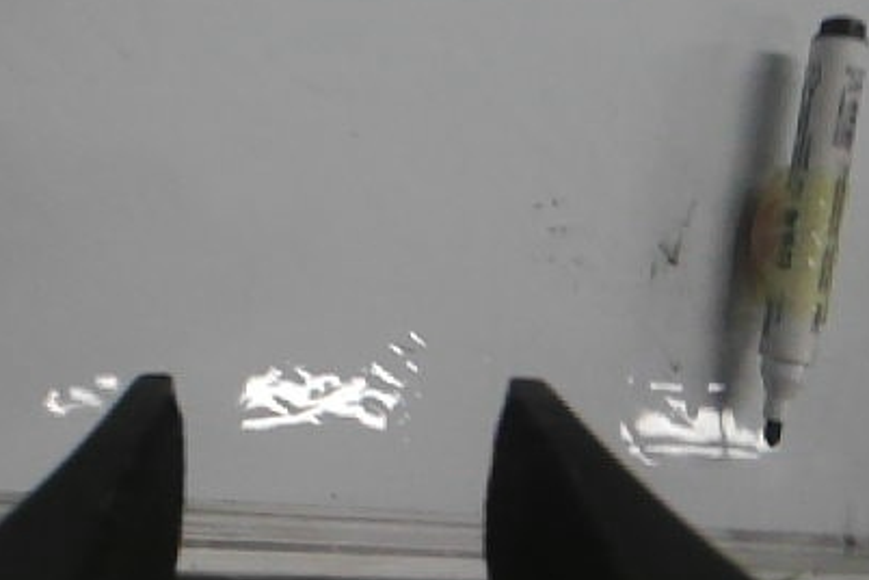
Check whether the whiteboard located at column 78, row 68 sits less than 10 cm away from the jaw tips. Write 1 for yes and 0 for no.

0

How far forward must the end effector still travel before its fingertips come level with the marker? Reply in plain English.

The axial distance from the jaws to the marker is 17.9 cm.

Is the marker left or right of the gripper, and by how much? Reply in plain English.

The side-to-side move that centers the gripper on the marker is 13.5 cm to the right.

